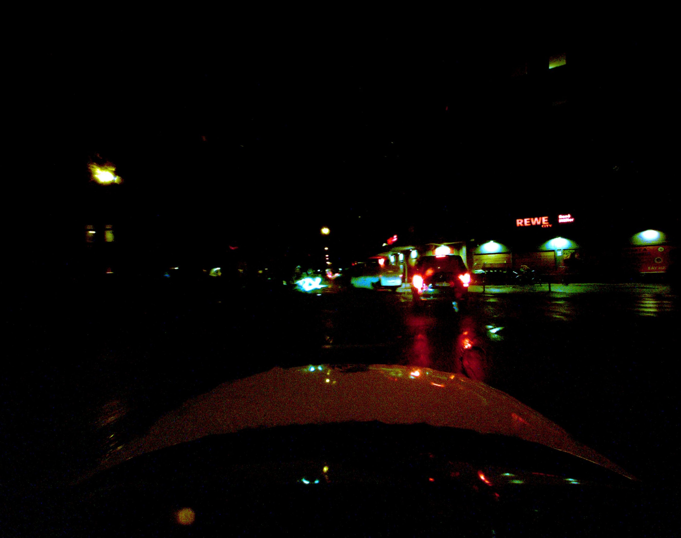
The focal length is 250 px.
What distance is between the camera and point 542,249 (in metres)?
18.6

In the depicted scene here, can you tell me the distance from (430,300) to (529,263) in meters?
13.3

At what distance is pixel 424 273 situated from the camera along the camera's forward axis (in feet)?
29.7

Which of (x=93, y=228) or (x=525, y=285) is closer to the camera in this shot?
(x=525, y=285)

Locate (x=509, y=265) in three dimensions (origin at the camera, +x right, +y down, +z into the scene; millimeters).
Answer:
(12463, -126, 19337)

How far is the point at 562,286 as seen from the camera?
614 inches

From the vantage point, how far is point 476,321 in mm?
7126

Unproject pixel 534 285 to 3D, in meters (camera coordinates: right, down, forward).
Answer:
(13.06, 1.22, 17.57)

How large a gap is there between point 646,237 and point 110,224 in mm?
44869

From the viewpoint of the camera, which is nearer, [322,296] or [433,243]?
[322,296]

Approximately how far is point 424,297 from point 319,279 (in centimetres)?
2978

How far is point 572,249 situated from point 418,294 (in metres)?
16.3

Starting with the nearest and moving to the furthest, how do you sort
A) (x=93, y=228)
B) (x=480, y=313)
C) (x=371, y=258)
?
(x=480, y=313) < (x=93, y=228) < (x=371, y=258)

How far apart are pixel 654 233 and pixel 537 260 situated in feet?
21.1

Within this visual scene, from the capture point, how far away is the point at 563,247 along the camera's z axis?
1813 centimetres

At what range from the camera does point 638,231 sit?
54.8ft

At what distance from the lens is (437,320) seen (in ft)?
28.6

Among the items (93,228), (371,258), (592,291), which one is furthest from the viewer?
(371,258)

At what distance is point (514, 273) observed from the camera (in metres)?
19.2

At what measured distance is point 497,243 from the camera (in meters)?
19.6

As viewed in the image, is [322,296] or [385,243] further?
[385,243]

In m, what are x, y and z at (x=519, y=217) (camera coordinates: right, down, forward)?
(13.17, -3.74, 19.25)

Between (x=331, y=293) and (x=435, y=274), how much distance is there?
7.46 m
